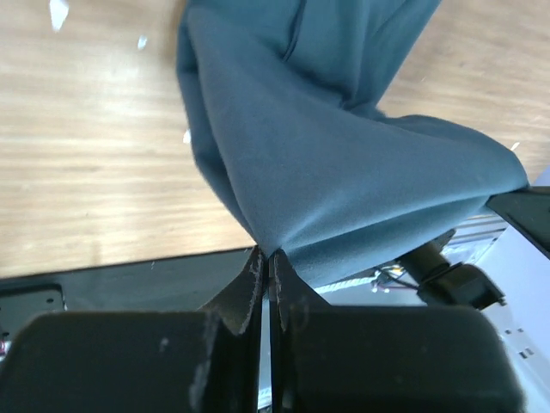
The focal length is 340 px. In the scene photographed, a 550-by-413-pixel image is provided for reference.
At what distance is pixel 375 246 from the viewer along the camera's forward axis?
187mm

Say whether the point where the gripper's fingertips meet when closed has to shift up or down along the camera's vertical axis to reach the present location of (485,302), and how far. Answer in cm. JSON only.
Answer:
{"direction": "down", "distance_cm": 11.1}

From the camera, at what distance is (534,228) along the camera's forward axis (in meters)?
0.233

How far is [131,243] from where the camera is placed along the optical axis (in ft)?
1.084

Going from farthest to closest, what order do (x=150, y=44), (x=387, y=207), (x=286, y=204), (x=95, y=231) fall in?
(x=95, y=231) → (x=150, y=44) → (x=387, y=207) → (x=286, y=204)

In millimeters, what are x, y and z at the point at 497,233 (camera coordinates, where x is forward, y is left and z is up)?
(734, -487, -55)

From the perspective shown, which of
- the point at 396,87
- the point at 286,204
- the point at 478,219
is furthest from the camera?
the point at 478,219

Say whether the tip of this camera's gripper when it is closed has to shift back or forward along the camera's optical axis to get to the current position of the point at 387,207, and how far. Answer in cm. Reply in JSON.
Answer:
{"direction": "forward", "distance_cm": 2.5}

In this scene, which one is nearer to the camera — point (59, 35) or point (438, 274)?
point (59, 35)

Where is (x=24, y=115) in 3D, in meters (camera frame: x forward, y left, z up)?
(0.222, 0.167, 0.062)

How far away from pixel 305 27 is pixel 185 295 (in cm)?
32.0

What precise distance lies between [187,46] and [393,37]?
179 mm

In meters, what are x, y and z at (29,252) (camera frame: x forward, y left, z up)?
(0.289, 0.214, -0.038)

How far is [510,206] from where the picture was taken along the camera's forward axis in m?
0.238

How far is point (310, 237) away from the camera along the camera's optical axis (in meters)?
0.151

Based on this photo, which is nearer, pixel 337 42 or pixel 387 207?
pixel 387 207

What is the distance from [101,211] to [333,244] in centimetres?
22.0

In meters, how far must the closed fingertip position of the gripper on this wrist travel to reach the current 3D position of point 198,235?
0.227

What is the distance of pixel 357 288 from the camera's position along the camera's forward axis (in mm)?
603

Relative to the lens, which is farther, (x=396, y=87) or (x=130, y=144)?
(x=396, y=87)

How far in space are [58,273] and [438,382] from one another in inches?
14.38

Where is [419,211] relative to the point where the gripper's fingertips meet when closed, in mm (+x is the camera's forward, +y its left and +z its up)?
(56, -91, 17)

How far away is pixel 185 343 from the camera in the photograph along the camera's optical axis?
31 mm

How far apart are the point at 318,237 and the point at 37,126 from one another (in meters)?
0.210

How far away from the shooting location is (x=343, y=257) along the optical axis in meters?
0.174

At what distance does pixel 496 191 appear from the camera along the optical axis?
22.7cm

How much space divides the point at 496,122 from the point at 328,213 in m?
0.428
